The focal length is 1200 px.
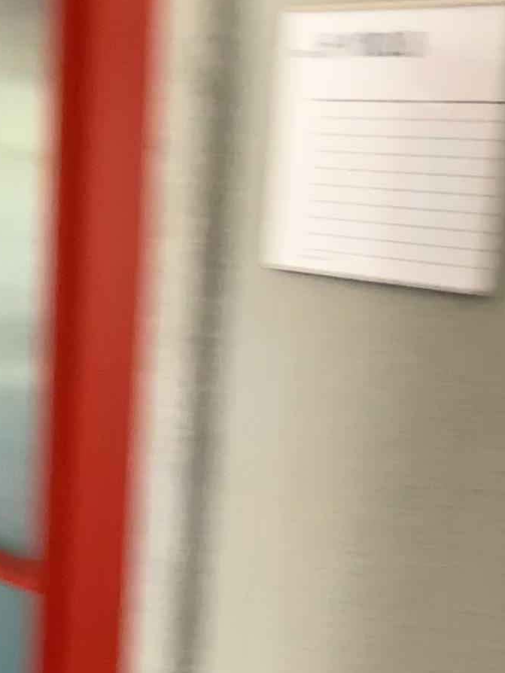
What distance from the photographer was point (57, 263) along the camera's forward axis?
1202 millimetres

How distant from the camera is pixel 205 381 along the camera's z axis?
1085 millimetres

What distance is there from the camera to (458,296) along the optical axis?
3.07 feet

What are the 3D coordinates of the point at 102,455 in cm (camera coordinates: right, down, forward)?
(-16, 13, 127)

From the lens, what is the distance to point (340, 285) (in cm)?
101

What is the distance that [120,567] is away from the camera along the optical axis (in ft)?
4.13

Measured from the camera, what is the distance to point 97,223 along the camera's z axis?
1233 mm

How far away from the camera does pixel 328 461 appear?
1015 millimetres

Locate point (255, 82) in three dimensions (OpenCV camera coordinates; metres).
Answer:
(0.00, -0.21, 1.04)

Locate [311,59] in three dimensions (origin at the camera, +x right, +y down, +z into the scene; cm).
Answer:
(5, -22, 100)

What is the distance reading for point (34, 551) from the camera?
1.33 m

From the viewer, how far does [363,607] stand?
1002 mm
